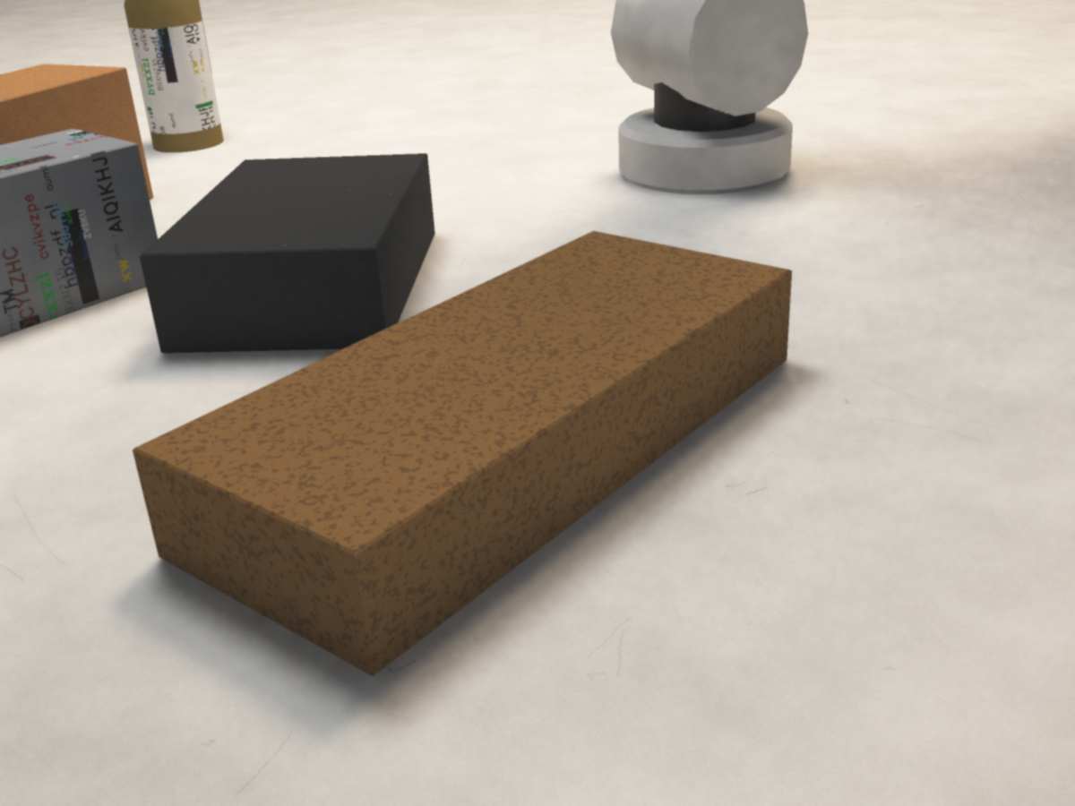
- Next: the spot at (578, 773) or the spot at (216, 570), which is closer to the camera?
- the spot at (578, 773)
- Which one is farther, camera-wise: the box at (293, 255) or the spot at (700, 39)?
- the spot at (700, 39)
- Need the farther of the spot at (786, 732) and the spot at (698, 604) from the camera.
- the spot at (698, 604)
- which one is more distant the spot at (655, 5) or the spot at (555, 520)
- the spot at (655, 5)
